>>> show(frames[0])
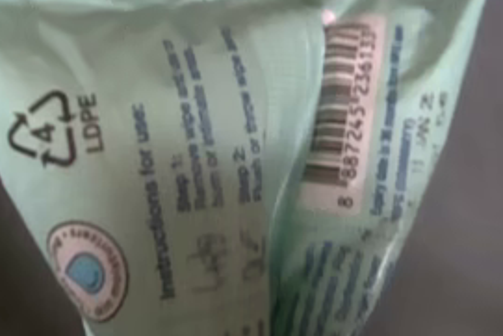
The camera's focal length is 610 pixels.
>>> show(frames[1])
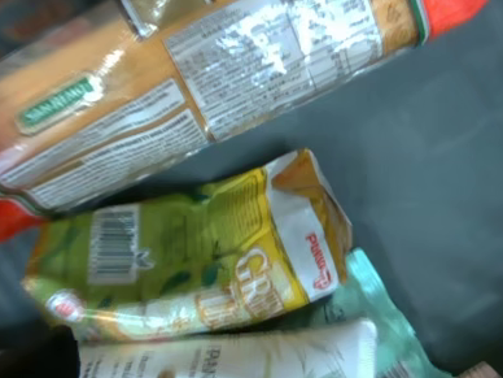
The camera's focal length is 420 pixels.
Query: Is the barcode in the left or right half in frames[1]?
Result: left
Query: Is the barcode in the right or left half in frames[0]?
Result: right
